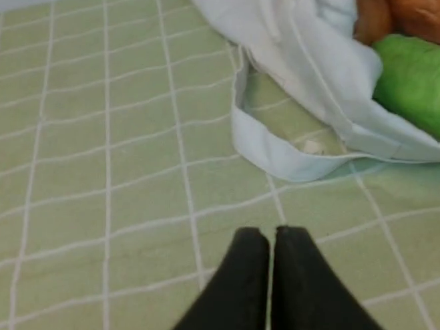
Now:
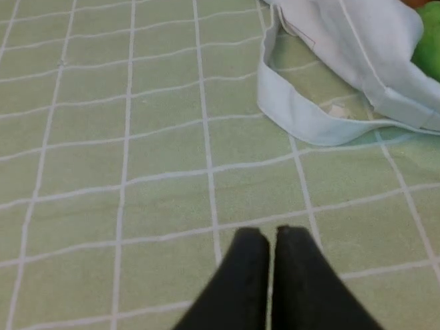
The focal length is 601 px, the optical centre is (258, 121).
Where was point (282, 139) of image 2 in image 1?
[259, 178]
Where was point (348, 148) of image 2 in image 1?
[324, 183]
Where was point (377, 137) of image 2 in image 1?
[352, 169]
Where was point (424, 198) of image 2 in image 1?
[400, 226]
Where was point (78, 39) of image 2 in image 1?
[55, 93]
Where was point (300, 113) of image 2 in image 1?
[274, 152]
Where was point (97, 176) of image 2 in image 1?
[81, 230]
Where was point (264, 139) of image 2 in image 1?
[242, 180]
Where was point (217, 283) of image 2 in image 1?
on the gripper
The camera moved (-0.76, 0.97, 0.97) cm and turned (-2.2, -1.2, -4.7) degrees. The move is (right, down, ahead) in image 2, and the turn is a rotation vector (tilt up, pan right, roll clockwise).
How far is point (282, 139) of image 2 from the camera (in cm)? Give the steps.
Same point in image 1: (259, 178)
Lens distortion: small
Without the rotation = (259, 178) rotated by (2.2, 1.2, 4.7) degrees = (268, 155)
Parallax in y = 155 - 139 = 16 px
Pixels from centre = 155 - 121 = 34 px
Depth = (focal length · move down - pixels from centre · move ahead) / parallax = (601 · 0.97 - 34 · 0.97) / 16 = (582.97 - 32.98) / 16 = 549.99 / 16 = 34.4 cm
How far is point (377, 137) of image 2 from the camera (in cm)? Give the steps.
Same point in image 1: (352, 169)
Lens distortion: small
Without the rotation = (352, 169) rotated by (2.2, 1.2, 4.7) degrees = (361, 154)
Parallax in y = 154 - 137 = 17 px
Pixels from centre = 154 - 121 = 33 px
Depth = (focal length · move down - pixels from centre · move ahead) / parallax = (601 · 0.97 - 33 · 0.97) / 17 = (582.97 - 32.01) / 17 = 550.96 / 17 = 32.4 cm
